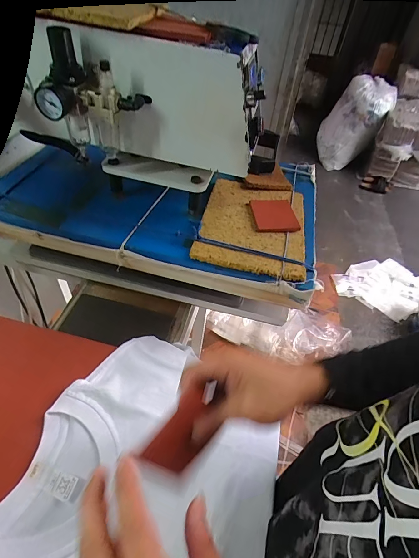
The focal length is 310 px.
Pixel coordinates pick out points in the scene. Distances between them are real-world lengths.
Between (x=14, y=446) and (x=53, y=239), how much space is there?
12.30 inches

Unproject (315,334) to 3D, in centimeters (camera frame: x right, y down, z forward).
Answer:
(52.6, 27.6, 153.4)

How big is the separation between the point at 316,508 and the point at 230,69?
495 millimetres

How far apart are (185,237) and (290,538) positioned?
401mm

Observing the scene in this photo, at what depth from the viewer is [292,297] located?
488 millimetres

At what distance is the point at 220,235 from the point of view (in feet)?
1.730

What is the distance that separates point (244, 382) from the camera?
12.01 inches

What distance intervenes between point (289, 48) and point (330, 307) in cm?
132.7

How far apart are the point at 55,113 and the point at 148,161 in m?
0.151

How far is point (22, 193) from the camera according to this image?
0.565m

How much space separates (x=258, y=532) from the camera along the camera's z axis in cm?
37.2

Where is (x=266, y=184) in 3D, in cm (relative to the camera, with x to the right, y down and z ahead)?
(11.7, -19.7, 64.2)

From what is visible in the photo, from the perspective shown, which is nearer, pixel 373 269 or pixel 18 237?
pixel 18 237

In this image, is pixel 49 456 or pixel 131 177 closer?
pixel 49 456

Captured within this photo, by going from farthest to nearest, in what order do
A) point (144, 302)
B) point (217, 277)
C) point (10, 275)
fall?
1. point (10, 275)
2. point (144, 302)
3. point (217, 277)

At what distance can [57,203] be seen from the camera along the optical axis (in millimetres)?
571

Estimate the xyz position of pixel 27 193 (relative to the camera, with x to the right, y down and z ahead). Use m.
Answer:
(-0.334, -0.158, 0.570)

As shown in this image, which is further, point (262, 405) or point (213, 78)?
point (213, 78)

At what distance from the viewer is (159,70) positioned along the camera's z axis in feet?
1.328

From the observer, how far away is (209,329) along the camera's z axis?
164.0 cm

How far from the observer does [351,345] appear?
1.666 meters

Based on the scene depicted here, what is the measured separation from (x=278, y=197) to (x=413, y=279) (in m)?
2.015

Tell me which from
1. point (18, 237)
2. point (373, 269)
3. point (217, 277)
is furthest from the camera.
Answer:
point (373, 269)
